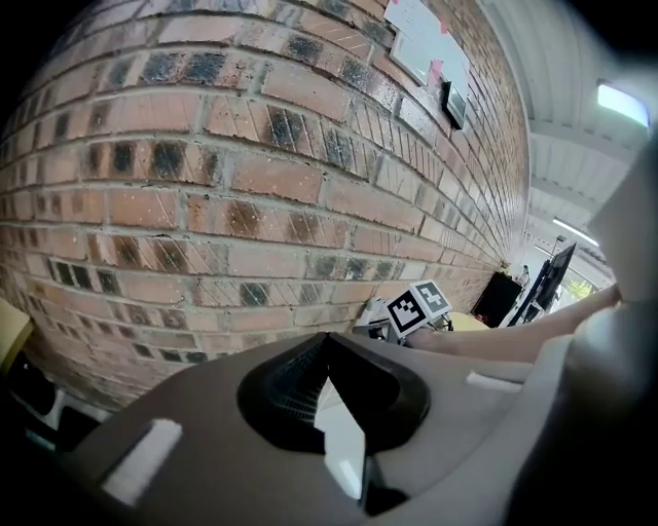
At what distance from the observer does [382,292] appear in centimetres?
38.1

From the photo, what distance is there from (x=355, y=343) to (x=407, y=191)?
29.1 centimetres

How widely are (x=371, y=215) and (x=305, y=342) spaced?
0.755 ft

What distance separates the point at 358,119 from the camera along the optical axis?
0.173m

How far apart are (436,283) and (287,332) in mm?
543

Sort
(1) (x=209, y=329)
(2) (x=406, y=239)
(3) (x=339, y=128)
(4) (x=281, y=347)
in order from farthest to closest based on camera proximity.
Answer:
1. (2) (x=406, y=239)
2. (1) (x=209, y=329)
3. (3) (x=339, y=128)
4. (4) (x=281, y=347)

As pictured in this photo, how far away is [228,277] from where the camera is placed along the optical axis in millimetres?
205

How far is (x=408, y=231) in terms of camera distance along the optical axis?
31.8 cm

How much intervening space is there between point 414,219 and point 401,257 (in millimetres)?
93

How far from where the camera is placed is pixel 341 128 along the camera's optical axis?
172 mm

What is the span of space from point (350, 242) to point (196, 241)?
232 millimetres

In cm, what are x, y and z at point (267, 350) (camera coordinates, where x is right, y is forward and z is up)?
(-3.5, 7.8, -5.1)

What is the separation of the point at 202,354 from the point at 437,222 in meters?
0.635

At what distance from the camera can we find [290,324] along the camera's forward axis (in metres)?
0.299

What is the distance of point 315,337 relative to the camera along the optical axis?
0.322 feet

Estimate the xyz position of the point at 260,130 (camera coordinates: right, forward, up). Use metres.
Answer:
(-0.080, 0.139, 0.151)

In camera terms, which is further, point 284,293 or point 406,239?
point 406,239

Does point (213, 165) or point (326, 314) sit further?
point (326, 314)

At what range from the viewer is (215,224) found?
0.167 m

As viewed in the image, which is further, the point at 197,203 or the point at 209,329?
the point at 209,329

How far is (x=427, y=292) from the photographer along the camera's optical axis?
0.740ft

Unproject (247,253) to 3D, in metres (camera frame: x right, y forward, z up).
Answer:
(-0.116, 0.202, 0.011)

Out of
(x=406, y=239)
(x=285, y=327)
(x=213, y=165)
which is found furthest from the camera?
(x=406, y=239)
